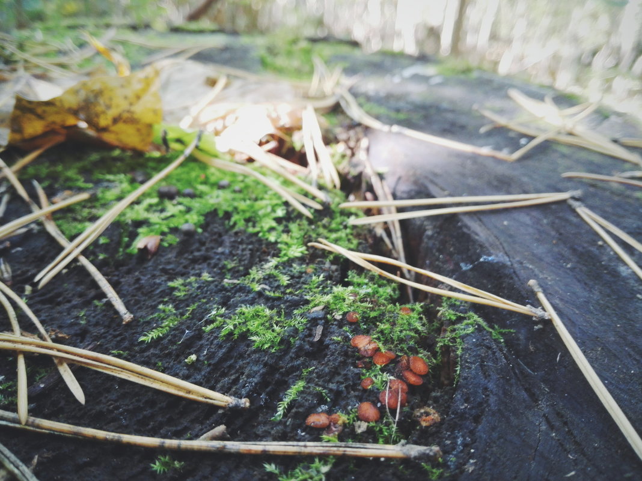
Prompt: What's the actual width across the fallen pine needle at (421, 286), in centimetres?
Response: About 0.3 cm.

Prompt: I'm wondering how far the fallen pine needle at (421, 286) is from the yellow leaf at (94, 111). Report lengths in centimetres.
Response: About 9.7 cm.

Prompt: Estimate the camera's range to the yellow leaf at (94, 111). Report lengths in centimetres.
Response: About 10.8 cm.

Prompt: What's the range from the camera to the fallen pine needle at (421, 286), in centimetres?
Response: About 7.9 cm.

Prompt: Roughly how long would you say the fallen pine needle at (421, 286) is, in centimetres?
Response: About 4.7 cm.

